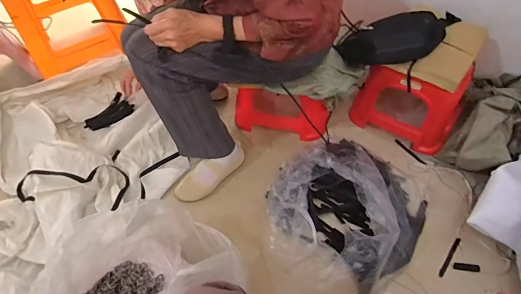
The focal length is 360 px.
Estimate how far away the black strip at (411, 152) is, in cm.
116.0
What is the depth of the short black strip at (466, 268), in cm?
95.0
